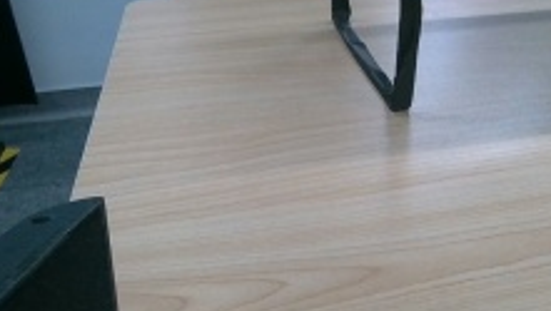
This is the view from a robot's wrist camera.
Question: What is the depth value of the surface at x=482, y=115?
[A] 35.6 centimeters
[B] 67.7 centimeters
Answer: [A] 35.6 centimeters

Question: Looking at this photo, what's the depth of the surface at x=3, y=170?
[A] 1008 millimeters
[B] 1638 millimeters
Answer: [B] 1638 millimeters

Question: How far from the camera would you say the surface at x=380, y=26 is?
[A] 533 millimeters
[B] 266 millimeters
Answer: [A] 533 millimeters

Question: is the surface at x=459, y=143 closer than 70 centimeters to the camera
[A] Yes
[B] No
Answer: [A] Yes

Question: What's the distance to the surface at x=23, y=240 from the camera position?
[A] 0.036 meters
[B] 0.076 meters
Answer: [B] 0.076 meters

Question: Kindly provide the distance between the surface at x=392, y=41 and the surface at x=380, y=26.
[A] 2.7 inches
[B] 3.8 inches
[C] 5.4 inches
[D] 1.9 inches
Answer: [D] 1.9 inches

